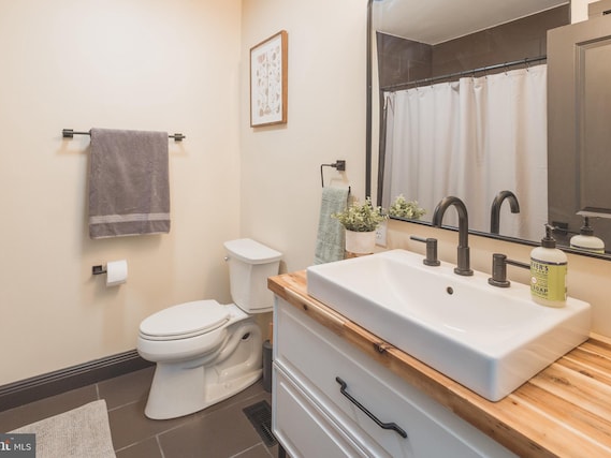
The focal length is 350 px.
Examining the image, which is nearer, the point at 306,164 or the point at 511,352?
the point at 511,352

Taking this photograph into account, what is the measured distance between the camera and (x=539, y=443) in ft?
1.62

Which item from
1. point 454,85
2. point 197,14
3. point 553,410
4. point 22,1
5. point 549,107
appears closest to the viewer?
point 553,410

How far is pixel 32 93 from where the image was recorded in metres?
1.74

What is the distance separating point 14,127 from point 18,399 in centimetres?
141

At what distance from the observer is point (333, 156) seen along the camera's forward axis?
1615 mm

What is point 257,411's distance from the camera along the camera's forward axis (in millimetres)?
1817

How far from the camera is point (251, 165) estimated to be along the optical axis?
7.43ft

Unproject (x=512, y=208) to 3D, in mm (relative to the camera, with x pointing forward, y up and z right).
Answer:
(996, 58, 592)

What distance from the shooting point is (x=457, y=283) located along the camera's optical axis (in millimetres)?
969

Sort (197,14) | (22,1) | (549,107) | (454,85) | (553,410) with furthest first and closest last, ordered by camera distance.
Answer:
(197,14) > (22,1) > (454,85) > (549,107) > (553,410)

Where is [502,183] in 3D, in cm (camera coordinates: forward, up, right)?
(102, 13, 58)

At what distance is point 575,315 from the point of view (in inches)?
29.9

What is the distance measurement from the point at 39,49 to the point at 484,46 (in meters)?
2.02

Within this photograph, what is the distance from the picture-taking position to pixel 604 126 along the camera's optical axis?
2.65 ft

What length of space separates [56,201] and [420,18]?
1941 mm

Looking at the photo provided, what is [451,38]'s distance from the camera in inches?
44.8

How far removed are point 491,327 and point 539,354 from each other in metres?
0.20

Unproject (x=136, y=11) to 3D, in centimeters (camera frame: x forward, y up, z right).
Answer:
(196, 123, -95)

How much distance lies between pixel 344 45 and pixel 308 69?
0.25 meters

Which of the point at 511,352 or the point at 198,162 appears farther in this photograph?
the point at 198,162

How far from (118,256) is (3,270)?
0.52 meters

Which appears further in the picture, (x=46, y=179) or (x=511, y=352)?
(x=46, y=179)
